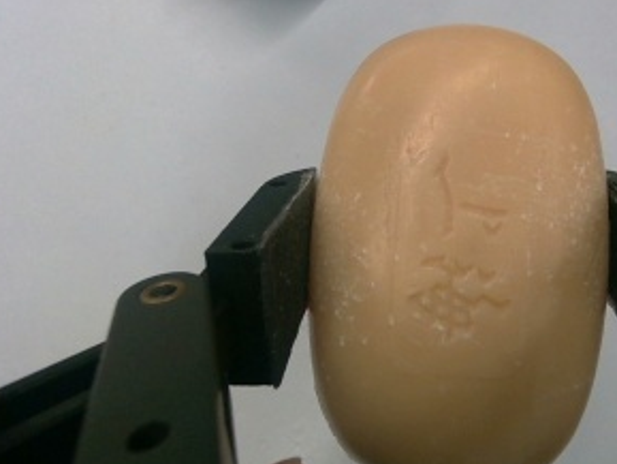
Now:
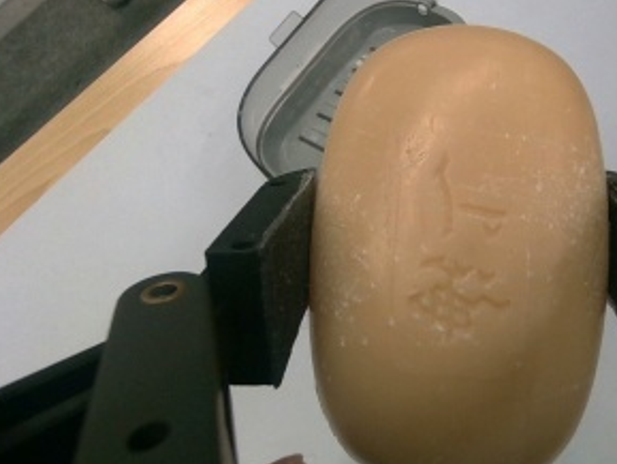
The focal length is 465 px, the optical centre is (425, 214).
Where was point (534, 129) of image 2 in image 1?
moved
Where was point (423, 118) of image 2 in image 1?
moved
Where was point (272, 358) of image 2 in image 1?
on the gripper
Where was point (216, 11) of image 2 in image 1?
out of view
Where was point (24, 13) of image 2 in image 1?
out of view
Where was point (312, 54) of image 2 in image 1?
out of view
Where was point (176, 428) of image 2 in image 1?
on the gripper
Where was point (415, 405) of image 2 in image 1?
moved
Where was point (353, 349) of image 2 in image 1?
moved
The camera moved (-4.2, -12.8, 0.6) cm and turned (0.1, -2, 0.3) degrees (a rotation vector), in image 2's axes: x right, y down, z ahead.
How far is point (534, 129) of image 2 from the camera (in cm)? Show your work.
Match in image 1: it moved, so can't triangulate
Depth ≈ 8.8 cm
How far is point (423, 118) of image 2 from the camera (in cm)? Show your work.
Match in image 1: it moved, so can't triangulate
Depth ≈ 8.7 cm
